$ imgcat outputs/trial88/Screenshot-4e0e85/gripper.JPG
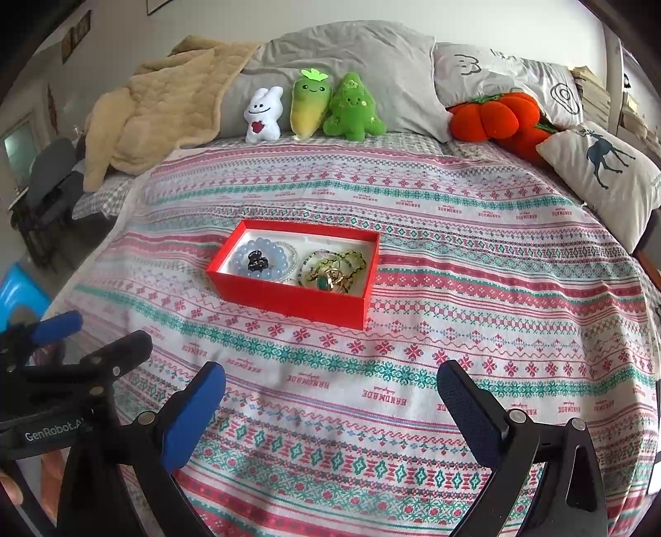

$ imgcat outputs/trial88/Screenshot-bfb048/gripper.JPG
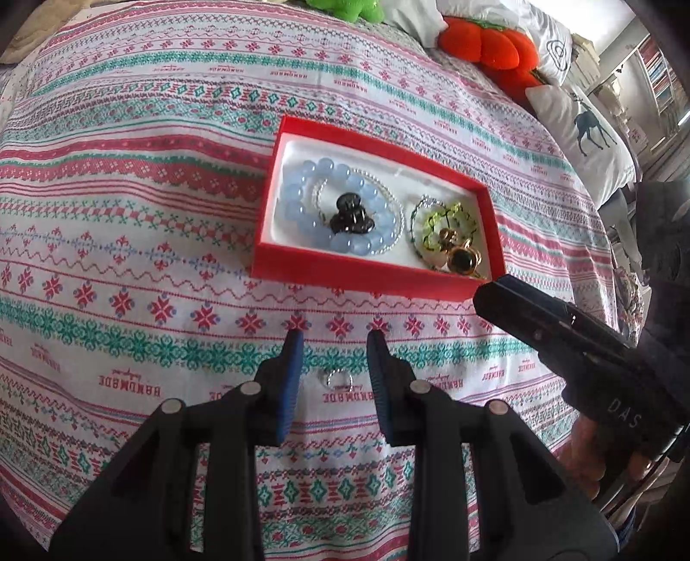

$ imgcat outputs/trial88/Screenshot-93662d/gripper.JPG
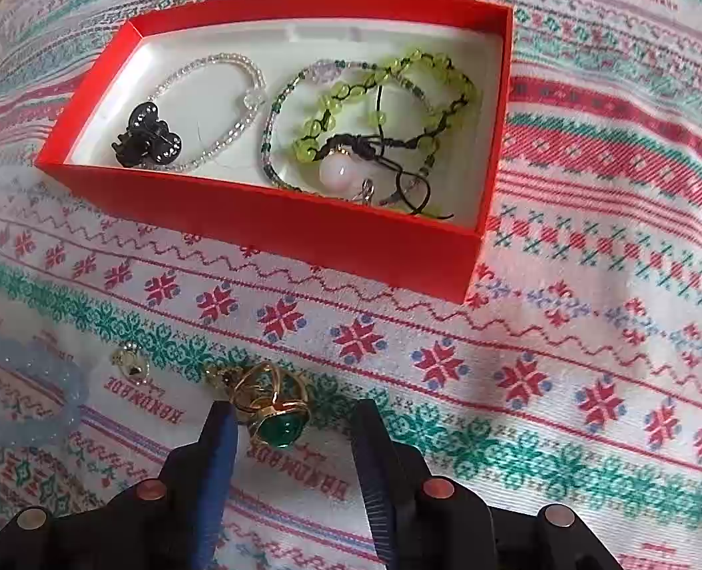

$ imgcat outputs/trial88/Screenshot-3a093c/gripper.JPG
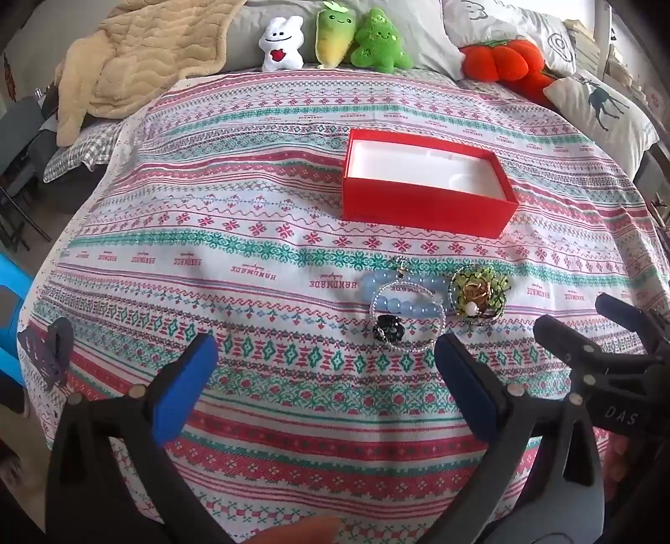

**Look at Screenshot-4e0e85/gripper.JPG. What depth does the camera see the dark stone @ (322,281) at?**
23.8 cm

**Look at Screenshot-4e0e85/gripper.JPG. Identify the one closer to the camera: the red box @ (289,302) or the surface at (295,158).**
the red box @ (289,302)

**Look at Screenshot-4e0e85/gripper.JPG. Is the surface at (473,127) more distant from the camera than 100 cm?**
no

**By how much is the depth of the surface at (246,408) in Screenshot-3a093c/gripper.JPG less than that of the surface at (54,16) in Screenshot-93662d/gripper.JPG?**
14.8 cm

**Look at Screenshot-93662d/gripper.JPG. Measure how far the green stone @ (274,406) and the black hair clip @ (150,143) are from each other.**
10.3 cm

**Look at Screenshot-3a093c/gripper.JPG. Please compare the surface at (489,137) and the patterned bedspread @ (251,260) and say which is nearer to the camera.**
the patterned bedspread @ (251,260)

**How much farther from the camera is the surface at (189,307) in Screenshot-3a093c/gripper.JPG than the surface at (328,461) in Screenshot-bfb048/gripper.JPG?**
6.7 cm

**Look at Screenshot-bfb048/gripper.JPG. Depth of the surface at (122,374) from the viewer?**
10.6 cm

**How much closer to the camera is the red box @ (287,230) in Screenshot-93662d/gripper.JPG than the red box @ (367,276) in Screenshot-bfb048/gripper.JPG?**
3.0 cm

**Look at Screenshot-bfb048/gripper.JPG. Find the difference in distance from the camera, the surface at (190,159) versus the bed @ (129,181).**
2.5 cm

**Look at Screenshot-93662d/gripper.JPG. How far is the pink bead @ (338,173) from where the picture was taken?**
11.8 cm

